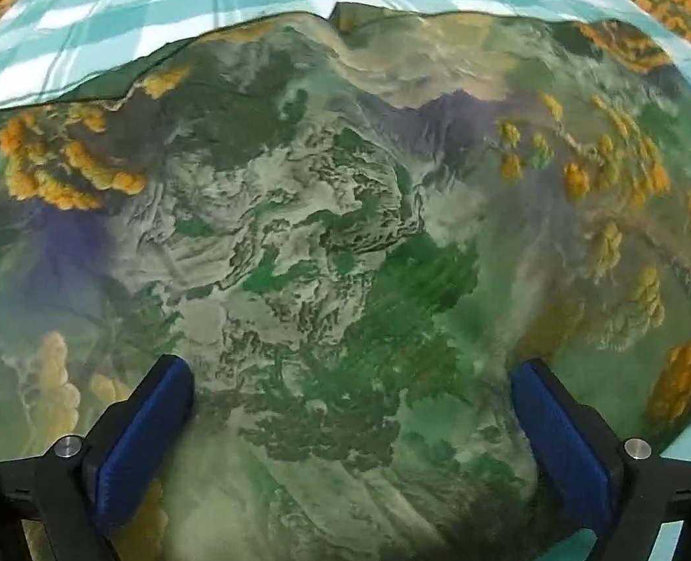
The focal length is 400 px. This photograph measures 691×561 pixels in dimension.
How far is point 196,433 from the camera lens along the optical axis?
9.9 centimetres

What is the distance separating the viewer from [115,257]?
12.6 cm

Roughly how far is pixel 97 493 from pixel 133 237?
96mm

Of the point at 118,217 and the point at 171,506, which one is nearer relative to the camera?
the point at 171,506

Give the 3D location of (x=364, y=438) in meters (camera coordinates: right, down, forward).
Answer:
(0.005, 0.042, 0.101)

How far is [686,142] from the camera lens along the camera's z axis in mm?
157

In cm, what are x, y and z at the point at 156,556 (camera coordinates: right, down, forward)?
(-4.8, 7.2, 7.8)

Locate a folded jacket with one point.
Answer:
[325,235]

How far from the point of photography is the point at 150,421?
0.083 m

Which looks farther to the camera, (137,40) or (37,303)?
(137,40)

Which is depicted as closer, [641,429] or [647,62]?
[641,429]

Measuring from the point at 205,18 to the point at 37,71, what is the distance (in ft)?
0.587

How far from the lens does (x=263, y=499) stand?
9.0 cm

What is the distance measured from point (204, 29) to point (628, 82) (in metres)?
0.342

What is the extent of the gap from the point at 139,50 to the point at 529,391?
0.372 meters

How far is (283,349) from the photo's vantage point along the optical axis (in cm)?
11.4

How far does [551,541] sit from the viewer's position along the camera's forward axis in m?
0.086

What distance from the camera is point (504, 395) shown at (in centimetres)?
10.8
